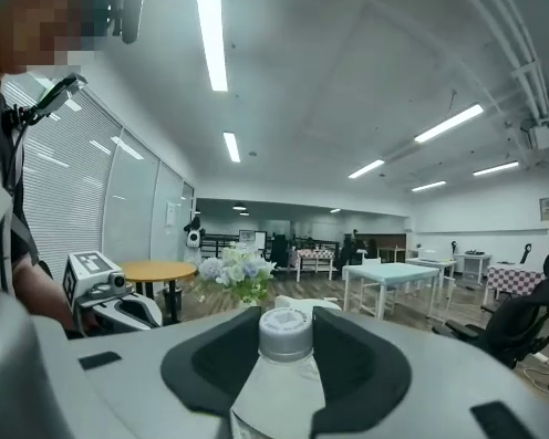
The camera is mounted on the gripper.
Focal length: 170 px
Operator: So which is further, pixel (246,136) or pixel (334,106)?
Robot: pixel (246,136)
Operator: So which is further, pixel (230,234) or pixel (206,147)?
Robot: pixel (230,234)
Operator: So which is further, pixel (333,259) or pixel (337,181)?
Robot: pixel (337,181)
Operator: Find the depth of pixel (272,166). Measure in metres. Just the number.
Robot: 5.08
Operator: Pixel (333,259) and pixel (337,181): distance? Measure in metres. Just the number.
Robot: 2.69
